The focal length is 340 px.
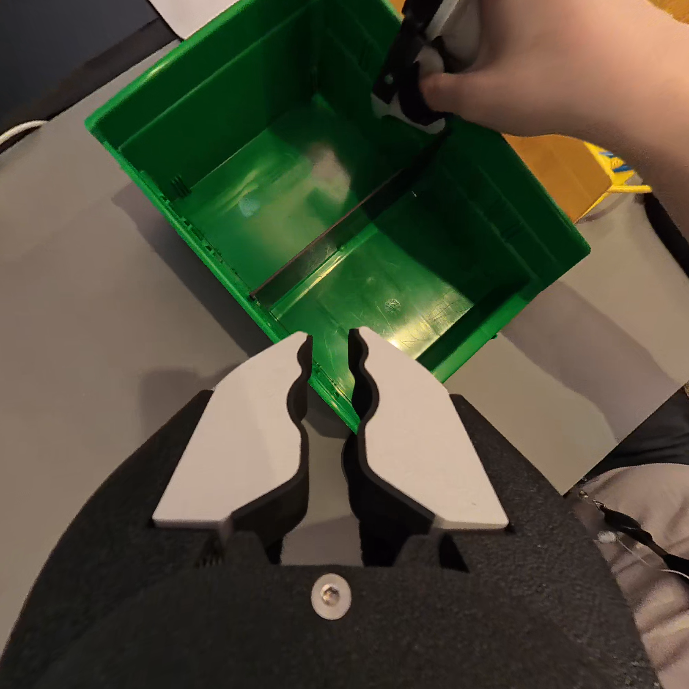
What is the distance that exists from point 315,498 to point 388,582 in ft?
0.946

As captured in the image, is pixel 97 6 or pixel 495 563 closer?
pixel 495 563

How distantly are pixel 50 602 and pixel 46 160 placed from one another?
1.299 feet

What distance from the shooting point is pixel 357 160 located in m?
0.340

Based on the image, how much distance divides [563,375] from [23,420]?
50.8cm

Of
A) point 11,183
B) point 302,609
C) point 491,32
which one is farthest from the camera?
point 11,183

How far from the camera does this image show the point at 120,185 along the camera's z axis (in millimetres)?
312

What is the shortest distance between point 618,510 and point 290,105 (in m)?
0.573

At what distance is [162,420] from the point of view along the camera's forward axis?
30.2 centimetres

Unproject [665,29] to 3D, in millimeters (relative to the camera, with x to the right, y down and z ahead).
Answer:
(141, -138, 160)

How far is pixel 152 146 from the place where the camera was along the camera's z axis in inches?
10.16

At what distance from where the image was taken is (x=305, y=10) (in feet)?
0.857

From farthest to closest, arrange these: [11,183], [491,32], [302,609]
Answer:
[11,183] > [491,32] > [302,609]

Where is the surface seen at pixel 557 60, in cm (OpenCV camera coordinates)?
(10.2, -13.6, 17.3)

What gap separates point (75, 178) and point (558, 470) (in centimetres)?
53.6

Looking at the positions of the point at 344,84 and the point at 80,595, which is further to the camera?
the point at 344,84

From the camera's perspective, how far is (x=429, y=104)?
22.9 centimetres

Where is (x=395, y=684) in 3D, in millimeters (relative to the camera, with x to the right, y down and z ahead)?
(6, 42, 40)

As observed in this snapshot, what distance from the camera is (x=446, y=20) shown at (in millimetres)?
187

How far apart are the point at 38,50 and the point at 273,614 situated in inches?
18.96

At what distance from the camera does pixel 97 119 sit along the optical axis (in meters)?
0.214

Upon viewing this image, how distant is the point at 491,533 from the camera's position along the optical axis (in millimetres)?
61
